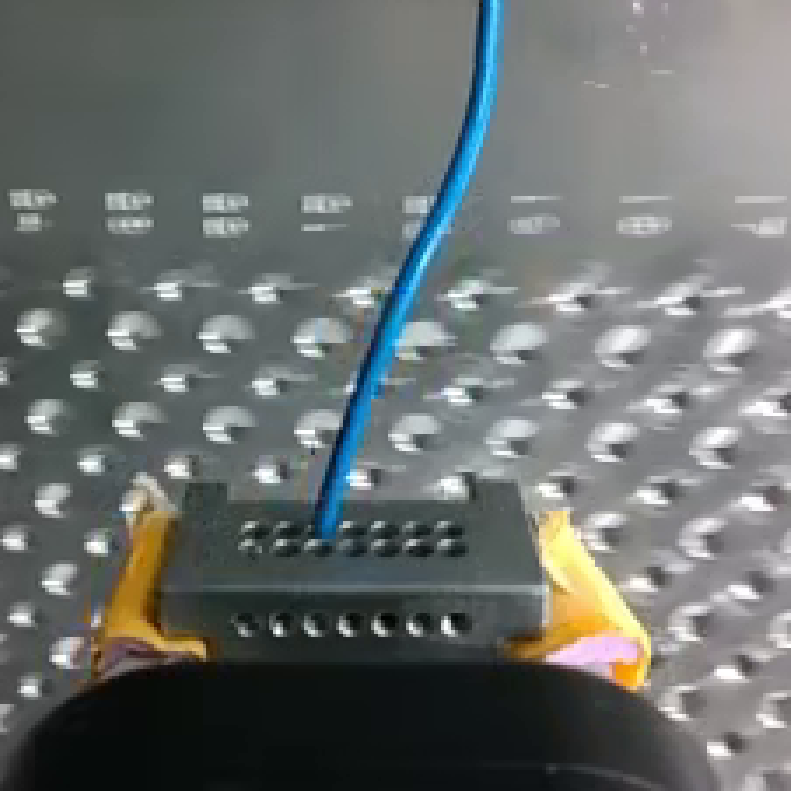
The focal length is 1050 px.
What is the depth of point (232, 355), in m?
0.218
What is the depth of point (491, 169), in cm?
19.7
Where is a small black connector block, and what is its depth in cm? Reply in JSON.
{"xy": [418, 589], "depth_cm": 11.1}
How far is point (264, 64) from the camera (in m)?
0.197
